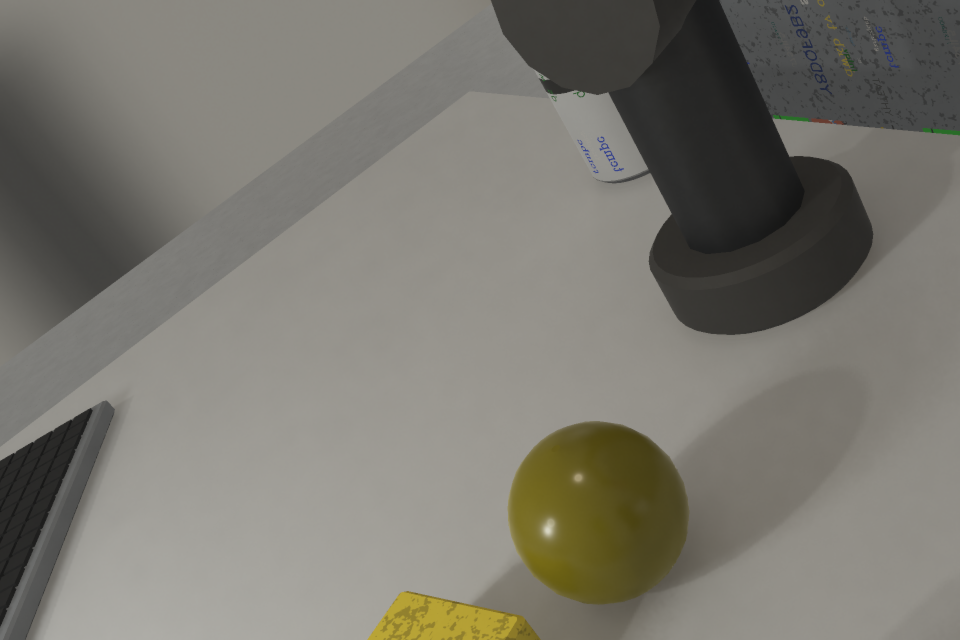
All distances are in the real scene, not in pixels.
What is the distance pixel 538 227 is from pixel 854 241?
264 millimetres

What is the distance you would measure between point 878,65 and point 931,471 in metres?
0.670

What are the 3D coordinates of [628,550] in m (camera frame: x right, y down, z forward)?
(0.051, 0.079, 0.359)

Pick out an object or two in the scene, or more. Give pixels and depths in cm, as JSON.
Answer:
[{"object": "ball", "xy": [598, 512], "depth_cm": 35.8}]

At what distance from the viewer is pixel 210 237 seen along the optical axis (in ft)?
14.231

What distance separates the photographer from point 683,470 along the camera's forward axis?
1.431ft

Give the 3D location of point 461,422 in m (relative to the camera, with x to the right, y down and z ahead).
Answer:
(-0.010, 0.054, 0.557)

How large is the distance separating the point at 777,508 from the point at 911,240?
0.529 feet

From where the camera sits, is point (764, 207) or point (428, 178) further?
point (428, 178)

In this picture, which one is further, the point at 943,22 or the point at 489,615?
the point at 943,22

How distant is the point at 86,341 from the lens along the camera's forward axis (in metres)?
4.081

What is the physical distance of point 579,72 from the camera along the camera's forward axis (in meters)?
0.441

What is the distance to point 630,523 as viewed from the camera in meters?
0.358

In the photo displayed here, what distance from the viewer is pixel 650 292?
561mm

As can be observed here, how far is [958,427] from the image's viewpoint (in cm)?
37.8

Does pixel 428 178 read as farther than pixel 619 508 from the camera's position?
Yes

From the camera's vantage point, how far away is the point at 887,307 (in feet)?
1.477

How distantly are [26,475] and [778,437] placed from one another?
1.931 ft
